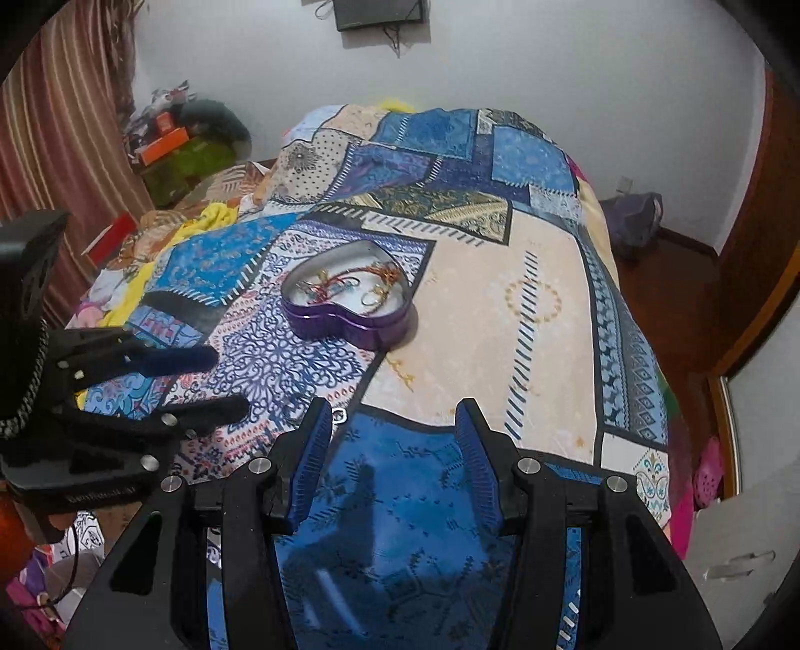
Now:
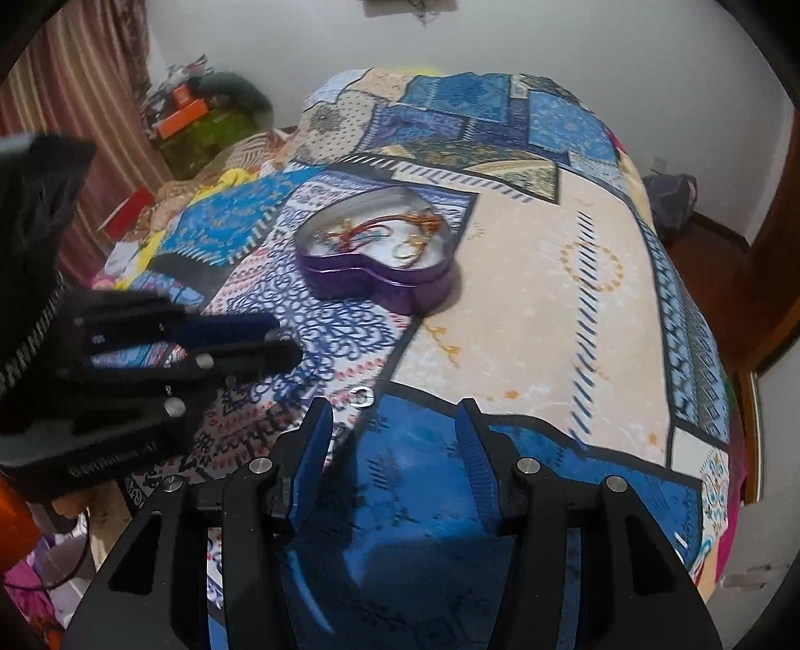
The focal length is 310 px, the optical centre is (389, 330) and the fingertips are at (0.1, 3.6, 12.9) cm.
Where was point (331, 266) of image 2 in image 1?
[311, 313]
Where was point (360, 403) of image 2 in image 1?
[337, 420]
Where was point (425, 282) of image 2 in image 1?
[387, 325]
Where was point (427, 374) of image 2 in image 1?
[389, 397]
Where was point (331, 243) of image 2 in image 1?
[311, 293]
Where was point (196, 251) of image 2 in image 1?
[191, 292]
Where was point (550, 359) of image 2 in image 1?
[490, 382]
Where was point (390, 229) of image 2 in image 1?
[359, 279]
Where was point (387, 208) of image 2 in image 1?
[357, 259]
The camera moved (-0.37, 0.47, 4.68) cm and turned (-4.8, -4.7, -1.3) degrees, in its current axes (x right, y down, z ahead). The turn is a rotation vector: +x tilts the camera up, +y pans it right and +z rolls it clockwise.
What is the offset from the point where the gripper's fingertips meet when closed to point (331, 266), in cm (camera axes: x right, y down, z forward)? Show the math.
In image 1: (311, 313)
Lens distortion: small
With the camera's turn undone = (311, 313) rotated by (4.8, 4.7, 1.3) degrees = (338, 286)
Shift in y = 286 - 266 = 20 px
Pixels from centre = 286 - 330 = -44 px
Depth = (focal length × move down - pixels from centre × move ahead) / shift = (310 × 0.47 - (-44) × 4.68) / 20 = (145.7 - (-205.92)) / 20 = 351.62 / 20 = 17.6 cm
Right of the camera = (x - centre x) × depth / focal length = (331 - 389) × 17.6 / 310 = -3.3 cm
Down from the camera = (y - centre y) × depth / focal length = (266 - 330) × 17.6 / 310 = -3.6 cm
From the fingertips = (right, down, depth) - fingertips = (-3.3, -3.6, 17.6) - (0.1, 3.6, 12.9) = (-3.4, -7.2, 4.7) cm
Between the fingers? no
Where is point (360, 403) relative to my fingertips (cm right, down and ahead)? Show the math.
In image 1: (337, 420)
Lens distortion: too large to triangulate
Estimated depth ≈ 14.3 cm
Right of the camera = (x - centre x) × depth / focal length = (360 - 389) × 14.3 / 310 = -1.3 cm
Down from the camera = (y - centre y) × depth / focal length = (403 - 330) × 14.3 / 310 = 3.4 cm
From the fingertips = (right, down, depth) - fingertips = (-1.3, 3.4, 14.3) - (0.1, 3.6, 12.9) = (-1.4, -0.2, 1.4) cm
Between the fingers? maybe
